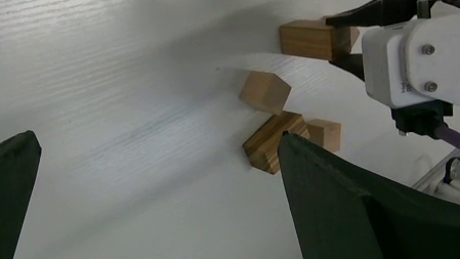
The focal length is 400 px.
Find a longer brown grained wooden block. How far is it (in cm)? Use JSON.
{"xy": [304, 39], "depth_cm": 37.6}
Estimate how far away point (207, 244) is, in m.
0.380
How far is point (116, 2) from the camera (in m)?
0.299
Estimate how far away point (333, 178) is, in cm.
9.9
